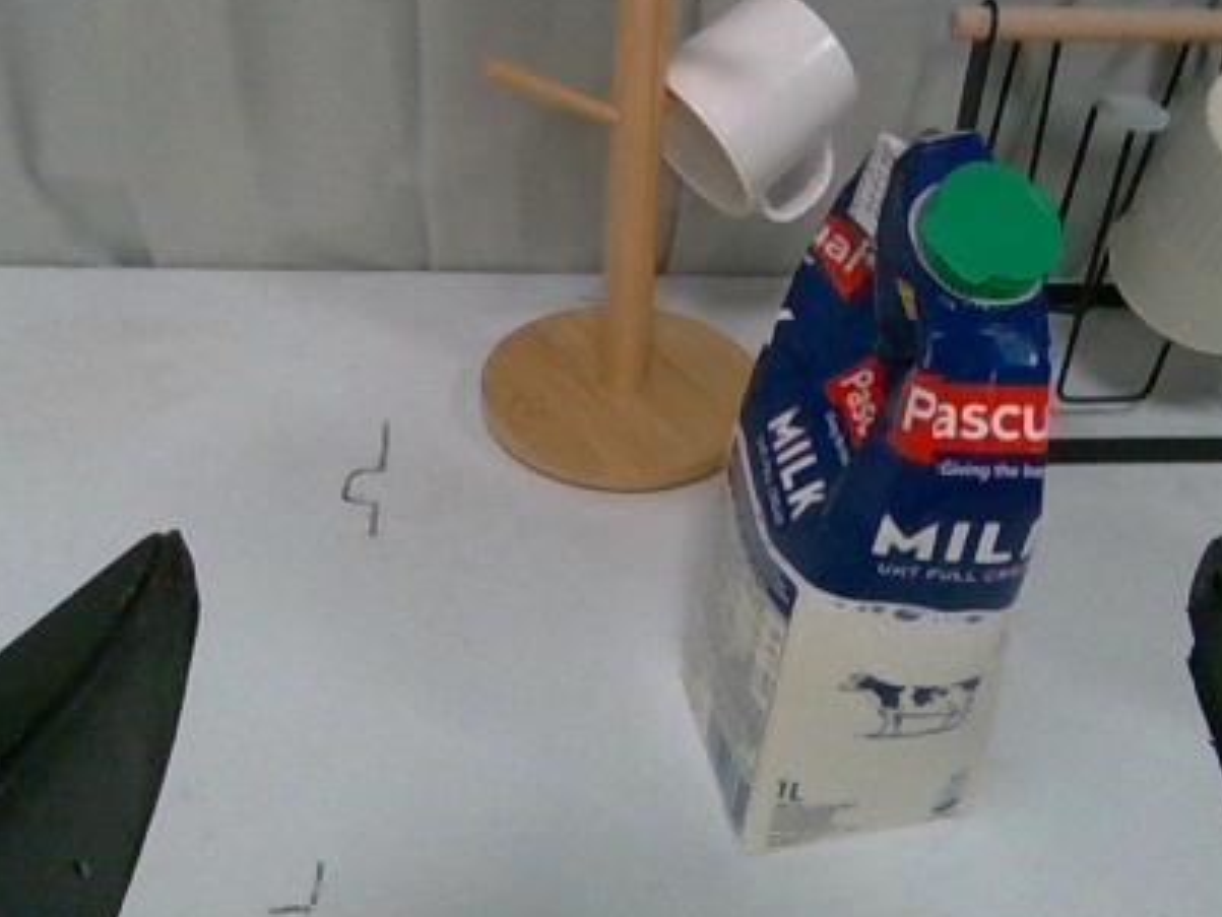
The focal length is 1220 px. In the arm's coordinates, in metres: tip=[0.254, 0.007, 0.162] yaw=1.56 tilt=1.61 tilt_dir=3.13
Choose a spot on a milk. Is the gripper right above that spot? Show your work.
Milk: at (879, 516)
Where the gripper would land: below the image
Error right in the image ≈ 0.069 m
Error up in the image ≈ 0.148 m
Image right, in the arm's axes = (cos(yaw), sin(yaw)) = (cos(1.56), sin(1.56)) = (0.011, 1.000)
Image up, in the arm's axes = (-sin(yaw), cos(yaw)) = (-1.000, 0.011)
Move = error right * image right + error up * image up = 0.069 * (0.011, 1.000) + 0.148 * (-1.000, 0.011) = (-0.147, 0.071) m
Goal = tip + move = (0.254, 0.007) + (-0.147, 0.071) = (0.107, 0.078) m
Length of the move = sqrt((-0.147)^2 + 0.071^2) = 0.163 m
Lined up (within 0.02 m)? 0.163 >= 0.02, so no
